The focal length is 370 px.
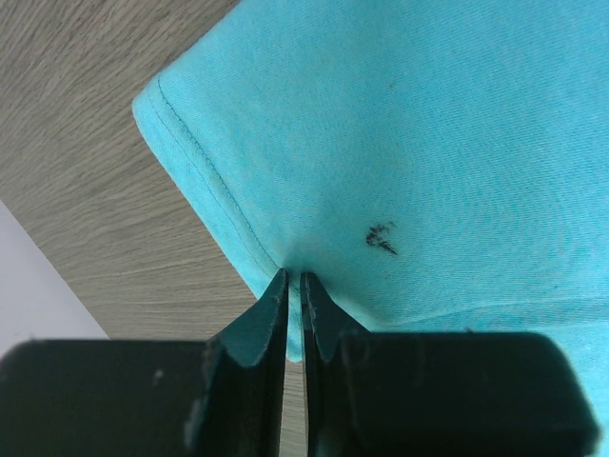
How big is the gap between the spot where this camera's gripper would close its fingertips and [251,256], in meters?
0.02

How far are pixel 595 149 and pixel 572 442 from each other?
7.7cm

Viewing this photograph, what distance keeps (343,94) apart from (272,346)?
0.07 m

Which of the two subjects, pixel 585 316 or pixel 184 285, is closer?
pixel 585 316

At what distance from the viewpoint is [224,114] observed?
125 mm

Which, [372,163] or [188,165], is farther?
[188,165]

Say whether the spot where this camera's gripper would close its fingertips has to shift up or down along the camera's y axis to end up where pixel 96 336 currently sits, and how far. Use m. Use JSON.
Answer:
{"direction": "down", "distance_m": 0.078}

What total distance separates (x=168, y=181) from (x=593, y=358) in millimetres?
167

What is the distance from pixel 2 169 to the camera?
242 mm

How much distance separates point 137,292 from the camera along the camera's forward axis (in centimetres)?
24.1

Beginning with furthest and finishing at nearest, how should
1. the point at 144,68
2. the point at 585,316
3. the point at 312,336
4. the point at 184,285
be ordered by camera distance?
the point at 184,285, the point at 144,68, the point at 585,316, the point at 312,336

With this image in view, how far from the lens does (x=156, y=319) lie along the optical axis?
247 mm

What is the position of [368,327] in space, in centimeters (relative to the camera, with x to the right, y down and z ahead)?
(2.5, 3.8, 14.6)

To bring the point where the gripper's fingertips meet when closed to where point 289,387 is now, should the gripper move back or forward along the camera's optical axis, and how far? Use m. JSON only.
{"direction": "forward", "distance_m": 0.061}

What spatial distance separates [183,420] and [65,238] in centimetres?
27.0

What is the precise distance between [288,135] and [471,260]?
6.7 cm

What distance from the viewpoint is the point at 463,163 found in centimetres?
9.8

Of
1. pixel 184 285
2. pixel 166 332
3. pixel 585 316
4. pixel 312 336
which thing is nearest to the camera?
pixel 312 336

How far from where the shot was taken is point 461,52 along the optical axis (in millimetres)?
85

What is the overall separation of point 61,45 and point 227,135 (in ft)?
0.29

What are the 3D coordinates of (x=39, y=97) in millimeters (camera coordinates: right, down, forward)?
(-128, -64, 178)

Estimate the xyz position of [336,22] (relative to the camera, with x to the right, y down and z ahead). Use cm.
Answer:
(0.8, -5.3, 9.4)

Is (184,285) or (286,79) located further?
(184,285)

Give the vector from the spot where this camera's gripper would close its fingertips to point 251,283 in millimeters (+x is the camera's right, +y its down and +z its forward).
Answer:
(-21, 5, 18)

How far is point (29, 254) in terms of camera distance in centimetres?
31.4

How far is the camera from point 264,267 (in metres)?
0.16

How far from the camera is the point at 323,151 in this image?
0.12m
